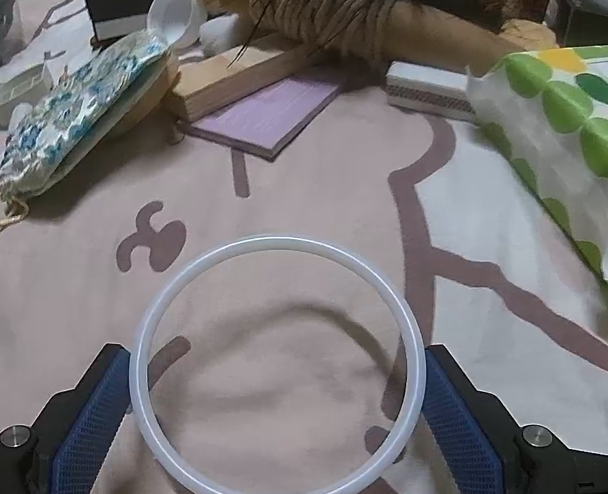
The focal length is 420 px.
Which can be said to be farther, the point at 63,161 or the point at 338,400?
the point at 63,161

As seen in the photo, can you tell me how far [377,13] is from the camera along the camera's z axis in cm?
20.4

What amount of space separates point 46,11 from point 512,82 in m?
0.54

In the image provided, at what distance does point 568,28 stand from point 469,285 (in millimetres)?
263

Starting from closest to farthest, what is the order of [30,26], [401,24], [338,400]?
1. [338,400]
2. [401,24]
3. [30,26]

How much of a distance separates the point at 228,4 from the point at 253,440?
24.1 centimetres

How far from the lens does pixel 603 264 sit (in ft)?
0.41

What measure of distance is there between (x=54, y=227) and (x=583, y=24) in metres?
0.39

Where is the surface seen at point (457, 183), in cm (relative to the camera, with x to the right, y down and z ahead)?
(6.9, -2.8, 18.0)

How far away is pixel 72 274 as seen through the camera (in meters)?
0.16

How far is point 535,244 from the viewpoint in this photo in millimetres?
158

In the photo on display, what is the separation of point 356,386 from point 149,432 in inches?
2.58

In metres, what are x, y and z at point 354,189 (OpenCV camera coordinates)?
(0.022, -0.025, 0.182)

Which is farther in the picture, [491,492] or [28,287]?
[28,287]

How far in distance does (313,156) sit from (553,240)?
118mm

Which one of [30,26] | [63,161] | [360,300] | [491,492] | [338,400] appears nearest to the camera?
[491,492]

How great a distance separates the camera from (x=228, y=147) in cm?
20.7

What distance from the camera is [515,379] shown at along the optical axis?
0.12m

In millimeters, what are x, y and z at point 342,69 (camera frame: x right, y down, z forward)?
(25, -112, 249)

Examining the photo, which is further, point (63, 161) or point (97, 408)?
point (63, 161)

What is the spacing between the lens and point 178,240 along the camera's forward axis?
167 millimetres

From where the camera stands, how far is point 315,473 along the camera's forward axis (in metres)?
0.11

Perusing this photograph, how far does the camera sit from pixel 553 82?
0.15 m
